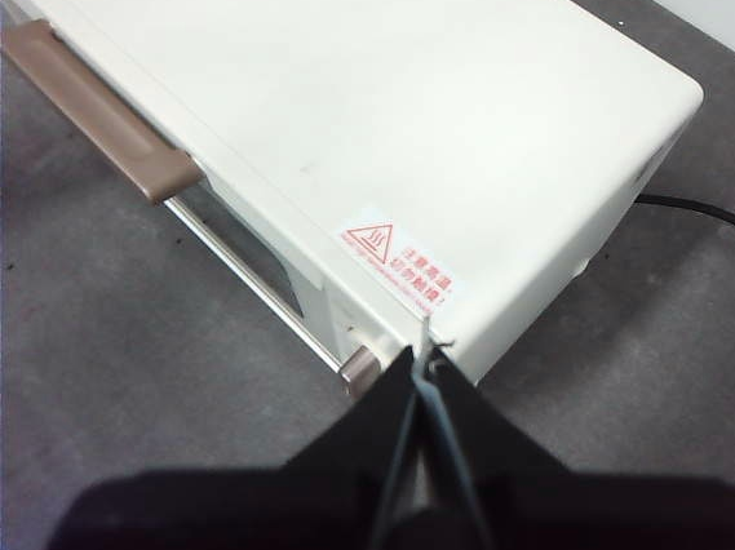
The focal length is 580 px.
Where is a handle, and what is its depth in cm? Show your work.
Location: (162, 171)
Edges: (79, 127), (114, 93)
Size in the image = √((114 − 79)² + (127 − 93)²) = 49 px
Physical size ≈ 2.3 cm
Depth = focal length × physical size / size in the image = 580 × 2.3 / 49 = 27.2 cm
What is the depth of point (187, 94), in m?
0.262
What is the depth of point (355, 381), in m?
0.249
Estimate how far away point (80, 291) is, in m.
0.427
